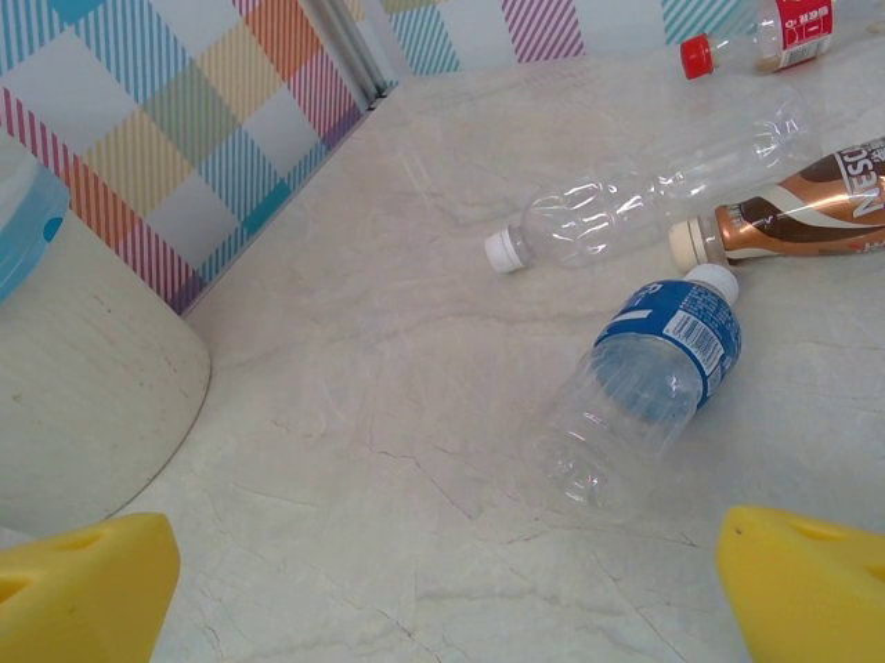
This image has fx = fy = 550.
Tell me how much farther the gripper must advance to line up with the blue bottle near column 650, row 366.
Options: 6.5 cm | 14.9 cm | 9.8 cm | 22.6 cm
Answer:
14.9 cm
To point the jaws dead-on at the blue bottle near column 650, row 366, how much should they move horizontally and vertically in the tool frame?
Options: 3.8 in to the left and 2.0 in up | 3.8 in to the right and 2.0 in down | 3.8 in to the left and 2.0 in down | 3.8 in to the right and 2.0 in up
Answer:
3.8 in to the right and 2.0 in down
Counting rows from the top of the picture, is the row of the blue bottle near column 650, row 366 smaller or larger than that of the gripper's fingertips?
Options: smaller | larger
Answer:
smaller
